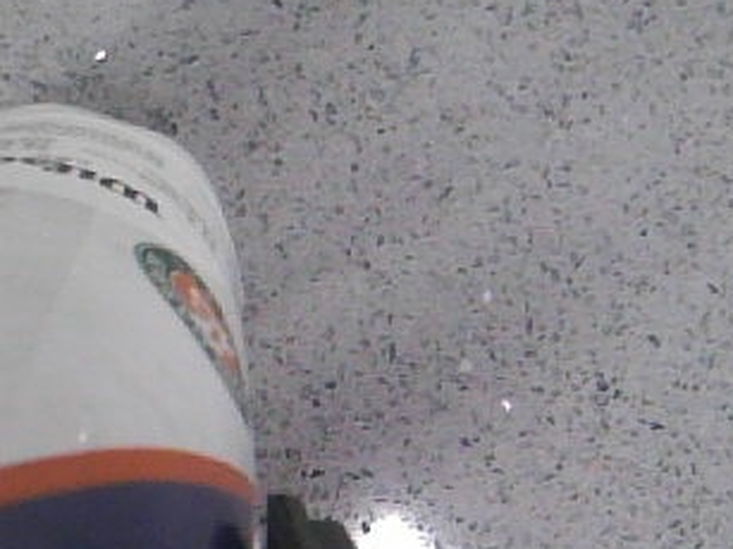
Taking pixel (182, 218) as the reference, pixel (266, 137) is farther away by 9.8cm.
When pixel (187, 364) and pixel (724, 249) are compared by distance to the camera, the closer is pixel (187, 364).
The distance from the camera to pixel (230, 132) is 29.0cm.
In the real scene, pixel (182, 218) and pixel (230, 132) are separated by 10.0cm, point to point.
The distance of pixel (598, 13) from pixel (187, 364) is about 20.5cm.
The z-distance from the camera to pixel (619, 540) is 29.1cm.
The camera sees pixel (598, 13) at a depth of 31.2cm.
